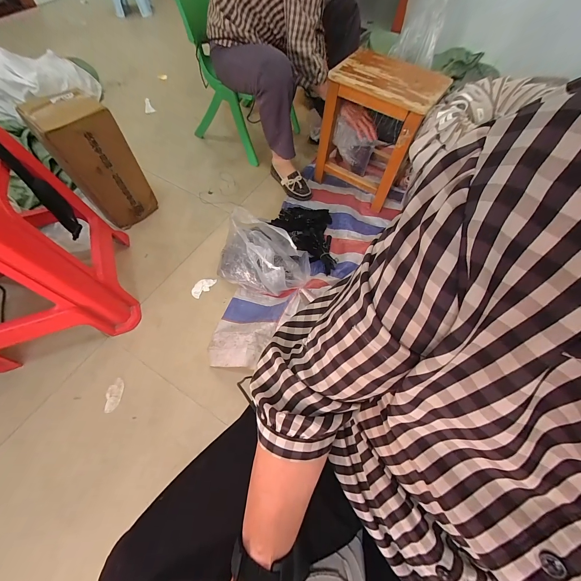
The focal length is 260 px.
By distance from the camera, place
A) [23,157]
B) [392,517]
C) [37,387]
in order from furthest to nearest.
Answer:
[37,387] → [23,157] → [392,517]

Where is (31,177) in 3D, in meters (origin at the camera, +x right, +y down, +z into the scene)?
(-0.563, -0.245, 0.557)

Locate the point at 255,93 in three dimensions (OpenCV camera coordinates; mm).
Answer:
(-103, -590, 767)

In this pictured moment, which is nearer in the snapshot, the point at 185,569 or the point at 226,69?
the point at 185,569

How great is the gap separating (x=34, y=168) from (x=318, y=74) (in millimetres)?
820

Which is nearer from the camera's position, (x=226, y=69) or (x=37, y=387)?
(x=37, y=387)

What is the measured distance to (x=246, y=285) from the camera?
0.857 metres

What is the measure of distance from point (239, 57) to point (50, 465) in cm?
122.0

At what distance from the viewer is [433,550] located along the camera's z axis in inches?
8.91

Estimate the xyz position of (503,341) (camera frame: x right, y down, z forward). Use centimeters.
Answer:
(11.8, 2.8, 14.2)

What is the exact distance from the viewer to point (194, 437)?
662mm

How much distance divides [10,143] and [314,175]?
927 mm

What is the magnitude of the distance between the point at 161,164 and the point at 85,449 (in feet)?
3.810

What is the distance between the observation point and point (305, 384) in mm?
250

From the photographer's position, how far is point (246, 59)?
29.69 inches

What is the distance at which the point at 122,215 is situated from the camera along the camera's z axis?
0.950 metres

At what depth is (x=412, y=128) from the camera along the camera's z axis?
77.7cm

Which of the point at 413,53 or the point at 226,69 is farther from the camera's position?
the point at 413,53

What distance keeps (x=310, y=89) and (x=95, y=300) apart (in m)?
0.931

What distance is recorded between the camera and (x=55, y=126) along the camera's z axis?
2.197ft

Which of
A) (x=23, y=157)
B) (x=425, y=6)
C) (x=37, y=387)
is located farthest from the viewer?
(x=425, y=6)

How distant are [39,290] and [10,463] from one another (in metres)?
0.448

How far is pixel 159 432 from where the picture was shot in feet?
2.204
